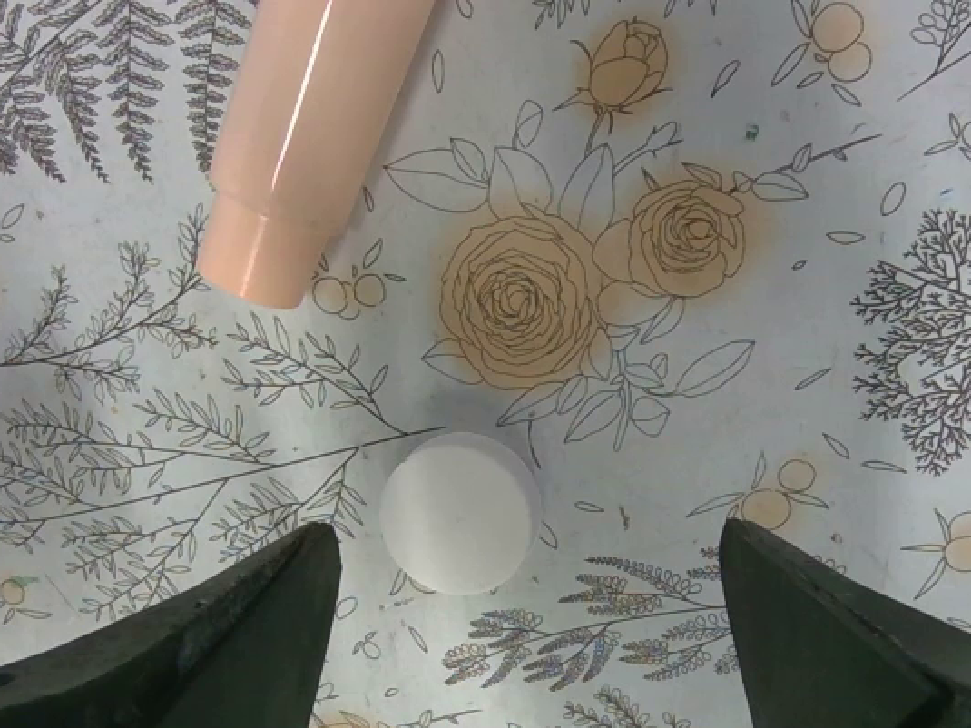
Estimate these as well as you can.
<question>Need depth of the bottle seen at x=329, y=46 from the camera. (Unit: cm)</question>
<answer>15.4cm</answer>
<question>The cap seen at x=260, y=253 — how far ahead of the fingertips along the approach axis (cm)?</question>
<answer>5.9cm</answer>
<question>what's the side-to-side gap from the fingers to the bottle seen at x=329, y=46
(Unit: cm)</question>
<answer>Left by 3.9cm</answer>
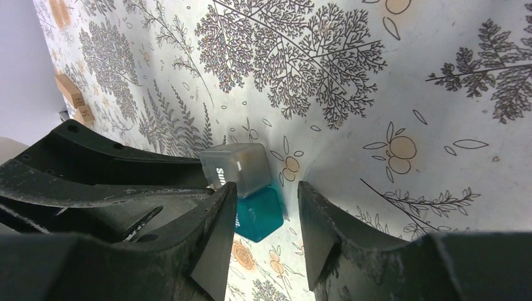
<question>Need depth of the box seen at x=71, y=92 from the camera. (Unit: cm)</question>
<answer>40.8cm</answer>
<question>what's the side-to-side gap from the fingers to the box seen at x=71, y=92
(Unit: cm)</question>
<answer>Left by 29.9cm</answer>
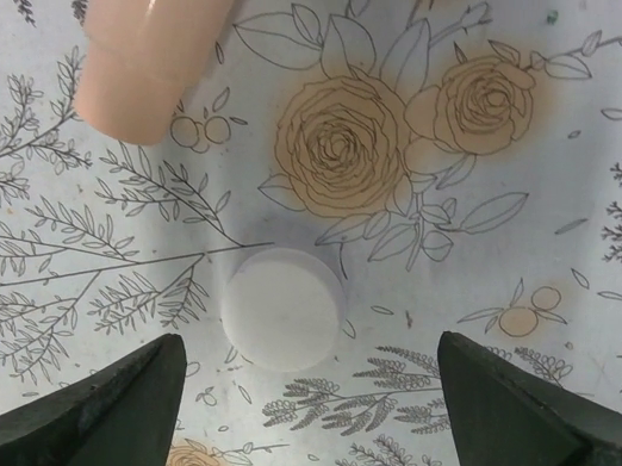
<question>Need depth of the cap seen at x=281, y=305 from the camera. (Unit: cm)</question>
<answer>16.1cm</answer>
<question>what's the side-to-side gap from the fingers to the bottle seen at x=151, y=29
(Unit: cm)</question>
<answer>Left by 3.8cm</answer>
